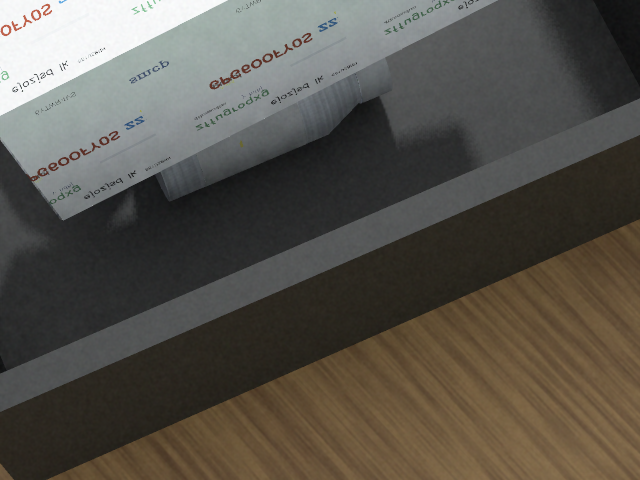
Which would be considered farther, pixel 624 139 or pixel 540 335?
pixel 540 335

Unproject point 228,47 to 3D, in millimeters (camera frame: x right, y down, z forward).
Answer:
(-31, -65, 639)

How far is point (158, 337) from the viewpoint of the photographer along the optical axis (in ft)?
2.02

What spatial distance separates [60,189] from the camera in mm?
664

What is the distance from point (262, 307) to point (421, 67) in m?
0.18

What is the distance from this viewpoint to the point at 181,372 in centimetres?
66.3

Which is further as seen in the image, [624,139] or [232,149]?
[232,149]

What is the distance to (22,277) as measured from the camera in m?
0.74

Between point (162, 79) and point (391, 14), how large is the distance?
0.08 m

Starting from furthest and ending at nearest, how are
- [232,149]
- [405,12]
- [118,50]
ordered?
[232,149], [405,12], [118,50]

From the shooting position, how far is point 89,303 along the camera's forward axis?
741mm

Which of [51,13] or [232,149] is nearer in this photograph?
[51,13]

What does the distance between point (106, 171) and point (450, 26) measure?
0.593 feet

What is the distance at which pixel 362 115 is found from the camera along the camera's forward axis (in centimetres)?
76.5

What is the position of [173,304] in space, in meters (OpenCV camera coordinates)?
(-0.048, 0.021, 0.620)

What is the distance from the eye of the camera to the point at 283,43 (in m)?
0.65

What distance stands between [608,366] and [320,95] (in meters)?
0.15

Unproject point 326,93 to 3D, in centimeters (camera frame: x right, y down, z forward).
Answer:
(0.2, -5.6, 72.8)

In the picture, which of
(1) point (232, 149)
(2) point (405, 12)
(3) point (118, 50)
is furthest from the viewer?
(1) point (232, 149)

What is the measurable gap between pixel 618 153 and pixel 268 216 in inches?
6.36

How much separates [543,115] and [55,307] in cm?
20.9

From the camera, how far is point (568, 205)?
2.247 ft

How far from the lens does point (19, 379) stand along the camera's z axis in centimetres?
61.2
